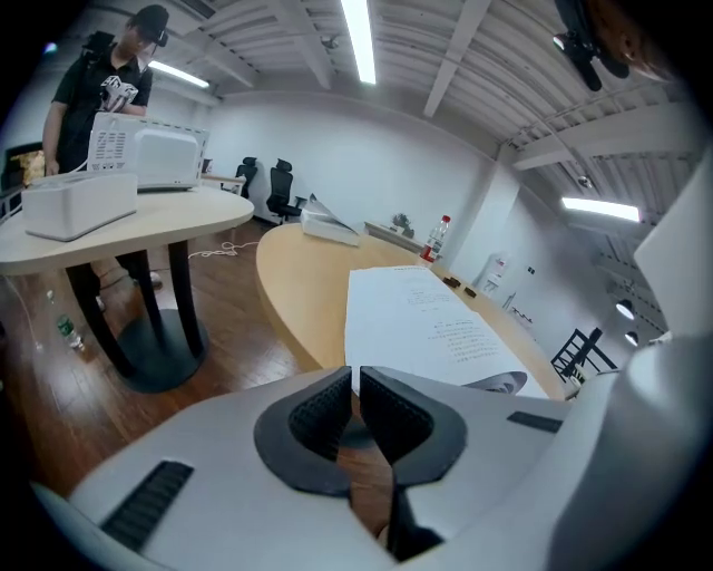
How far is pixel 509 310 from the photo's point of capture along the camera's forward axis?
289.1 cm

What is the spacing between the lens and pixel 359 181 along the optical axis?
2460mm

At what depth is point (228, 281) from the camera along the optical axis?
4.127ft

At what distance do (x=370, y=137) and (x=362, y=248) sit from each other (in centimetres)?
271.8

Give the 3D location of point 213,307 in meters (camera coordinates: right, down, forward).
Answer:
(-1.027, 0.157, 0.976)

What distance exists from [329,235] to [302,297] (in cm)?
33.8

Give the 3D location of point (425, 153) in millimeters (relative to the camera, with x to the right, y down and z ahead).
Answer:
(1051, -2068, 2133)

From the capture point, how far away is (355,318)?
7.81 inches

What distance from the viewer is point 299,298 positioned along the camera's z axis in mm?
201

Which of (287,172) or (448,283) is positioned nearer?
(448,283)

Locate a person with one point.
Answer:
(106, 84)

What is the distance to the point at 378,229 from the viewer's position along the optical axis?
5.917ft

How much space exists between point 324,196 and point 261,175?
135.3 cm

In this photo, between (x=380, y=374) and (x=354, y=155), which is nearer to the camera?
(x=380, y=374)

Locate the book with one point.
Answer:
(430, 323)

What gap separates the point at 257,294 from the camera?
50.79 inches

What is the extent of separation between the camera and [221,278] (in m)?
1.25

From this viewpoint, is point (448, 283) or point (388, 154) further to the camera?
point (388, 154)

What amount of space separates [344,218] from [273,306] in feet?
9.25
